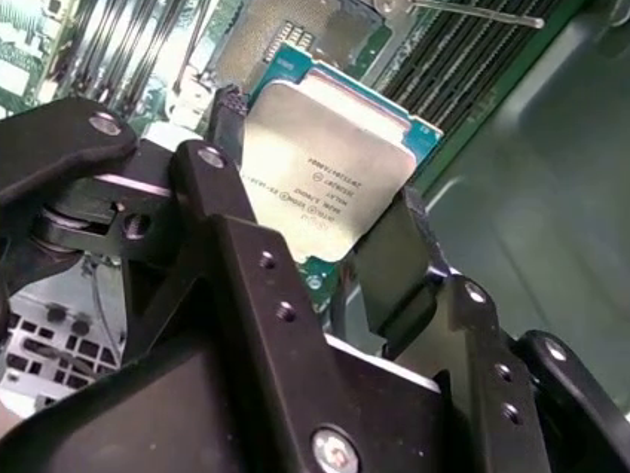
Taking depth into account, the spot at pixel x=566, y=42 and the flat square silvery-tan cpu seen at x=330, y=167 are 0.145 m apart.
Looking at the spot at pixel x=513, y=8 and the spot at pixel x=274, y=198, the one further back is the spot at pixel x=513, y=8.
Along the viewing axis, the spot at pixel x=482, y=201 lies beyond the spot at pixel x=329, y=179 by 0.098 m.
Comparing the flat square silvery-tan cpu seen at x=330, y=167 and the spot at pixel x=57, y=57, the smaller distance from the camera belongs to the flat square silvery-tan cpu seen at x=330, y=167.
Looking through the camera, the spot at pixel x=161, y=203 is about 0.105 m away.
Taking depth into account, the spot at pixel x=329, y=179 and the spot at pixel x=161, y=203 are 0.055 m apart.
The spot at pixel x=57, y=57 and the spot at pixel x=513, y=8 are 0.181 m apart.
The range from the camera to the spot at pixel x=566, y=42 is 0.238 m.
